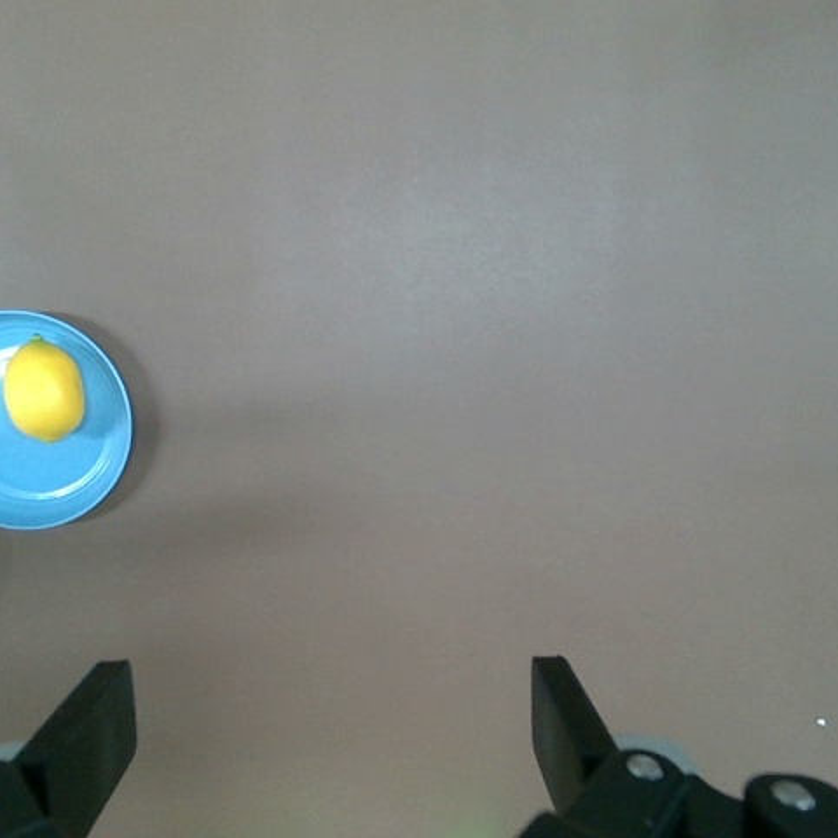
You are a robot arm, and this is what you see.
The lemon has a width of 3.0 in.
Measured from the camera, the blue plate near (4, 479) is 24.6 in away.
